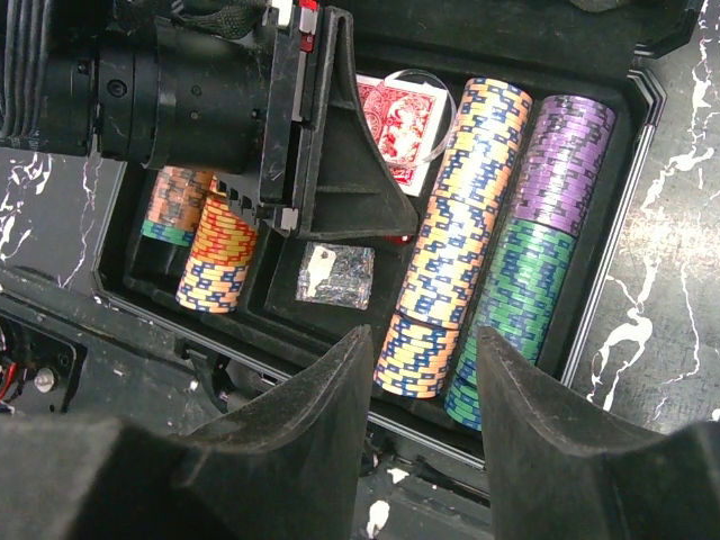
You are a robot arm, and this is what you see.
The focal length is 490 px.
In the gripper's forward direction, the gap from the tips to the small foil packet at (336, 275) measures 5.0 inches.
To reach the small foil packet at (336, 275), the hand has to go left.
